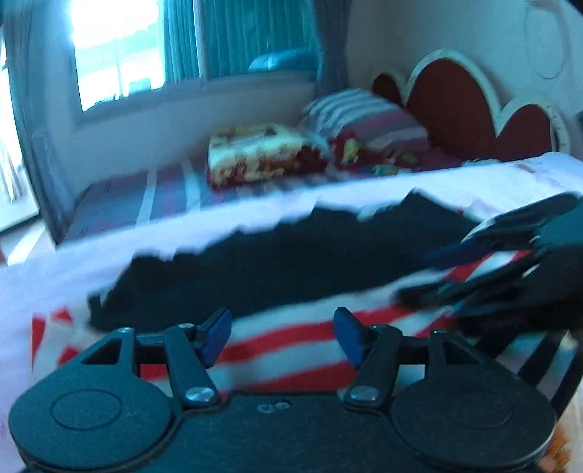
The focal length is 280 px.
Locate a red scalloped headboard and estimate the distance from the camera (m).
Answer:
(451,103), 1.203 m

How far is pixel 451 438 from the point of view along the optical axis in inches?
1.61

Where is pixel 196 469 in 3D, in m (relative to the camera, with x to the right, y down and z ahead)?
(-0.018, 0.045, 0.037)

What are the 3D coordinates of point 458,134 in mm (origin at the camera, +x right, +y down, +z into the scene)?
(904, -561, 1233)

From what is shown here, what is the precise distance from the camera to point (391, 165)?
1.183 metres

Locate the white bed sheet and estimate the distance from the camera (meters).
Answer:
(47, 278), 0.243 meters

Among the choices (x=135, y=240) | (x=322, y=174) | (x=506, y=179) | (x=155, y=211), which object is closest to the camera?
(x=135, y=240)

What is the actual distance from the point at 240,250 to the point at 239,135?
126.1cm

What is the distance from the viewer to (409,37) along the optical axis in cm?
133.3

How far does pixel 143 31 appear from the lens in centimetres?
120.8

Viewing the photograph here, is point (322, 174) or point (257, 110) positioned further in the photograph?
point (257, 110)

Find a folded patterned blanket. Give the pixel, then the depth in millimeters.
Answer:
[260,151], 1106 millimeters

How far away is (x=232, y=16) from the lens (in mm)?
1393

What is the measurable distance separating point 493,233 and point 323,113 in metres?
1.450

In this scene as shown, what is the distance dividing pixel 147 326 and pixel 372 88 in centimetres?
206.3

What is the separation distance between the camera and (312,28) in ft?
4.734

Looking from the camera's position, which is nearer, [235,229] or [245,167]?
[235,229]

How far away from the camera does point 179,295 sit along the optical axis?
210 millimetres

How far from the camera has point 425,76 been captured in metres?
1.301

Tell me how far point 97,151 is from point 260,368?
5.666 feet

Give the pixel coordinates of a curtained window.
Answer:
(114,50)
